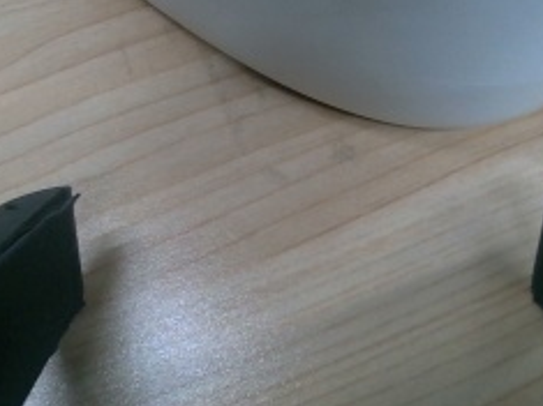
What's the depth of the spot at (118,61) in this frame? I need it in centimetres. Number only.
12.1
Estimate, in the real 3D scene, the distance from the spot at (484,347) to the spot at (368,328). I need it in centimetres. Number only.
2.2
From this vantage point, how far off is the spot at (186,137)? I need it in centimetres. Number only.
11.2
